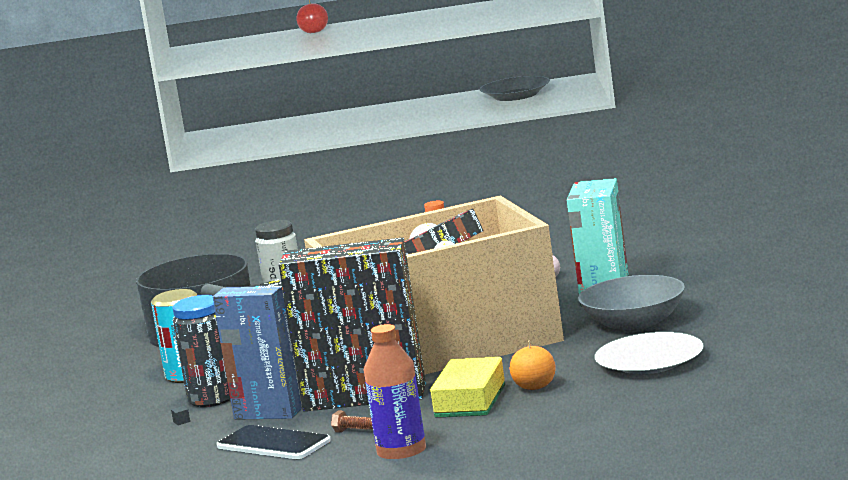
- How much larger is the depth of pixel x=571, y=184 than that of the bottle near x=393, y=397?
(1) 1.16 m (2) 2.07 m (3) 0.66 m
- 1
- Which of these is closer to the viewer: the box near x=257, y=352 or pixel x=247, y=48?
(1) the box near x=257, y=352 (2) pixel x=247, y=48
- 1
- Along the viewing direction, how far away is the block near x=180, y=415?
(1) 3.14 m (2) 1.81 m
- 1
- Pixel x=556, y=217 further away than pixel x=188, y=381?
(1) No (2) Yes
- 2
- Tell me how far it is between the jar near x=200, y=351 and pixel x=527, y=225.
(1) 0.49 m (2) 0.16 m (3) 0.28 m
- 1
